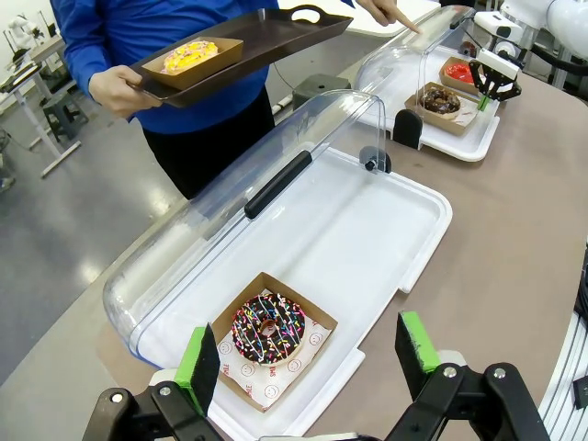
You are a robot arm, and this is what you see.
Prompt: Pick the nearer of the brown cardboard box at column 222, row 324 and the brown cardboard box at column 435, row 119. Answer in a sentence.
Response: The brown cardboard box at column 222, row 324 is nearer.

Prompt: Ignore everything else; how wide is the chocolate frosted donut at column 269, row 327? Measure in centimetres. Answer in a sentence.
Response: I'd estimate 9.1 cm.

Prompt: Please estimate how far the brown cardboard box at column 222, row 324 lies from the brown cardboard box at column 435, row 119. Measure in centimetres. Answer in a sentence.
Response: The distance is about 53.7 cm.

